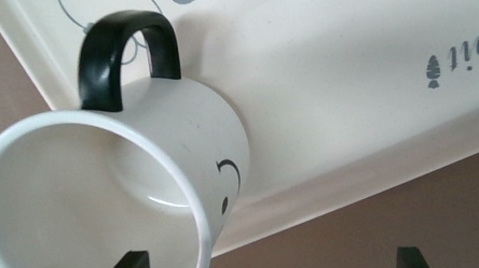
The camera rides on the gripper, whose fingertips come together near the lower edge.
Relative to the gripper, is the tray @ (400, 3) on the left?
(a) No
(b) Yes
(a) No
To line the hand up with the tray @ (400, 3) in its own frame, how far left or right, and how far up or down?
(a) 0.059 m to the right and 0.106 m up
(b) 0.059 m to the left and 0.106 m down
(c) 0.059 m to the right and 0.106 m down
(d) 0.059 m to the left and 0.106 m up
(a) 0.059 m to the right and 0.106 m up
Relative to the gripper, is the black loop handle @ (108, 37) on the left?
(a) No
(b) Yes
(b) Yes
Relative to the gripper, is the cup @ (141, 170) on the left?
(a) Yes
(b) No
(a) Yes
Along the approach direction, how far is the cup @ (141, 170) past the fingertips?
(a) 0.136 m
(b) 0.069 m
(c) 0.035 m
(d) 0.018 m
(b) 0.069 m
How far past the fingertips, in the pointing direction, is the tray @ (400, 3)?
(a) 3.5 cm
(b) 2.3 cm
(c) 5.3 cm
(c) 5.3 cm
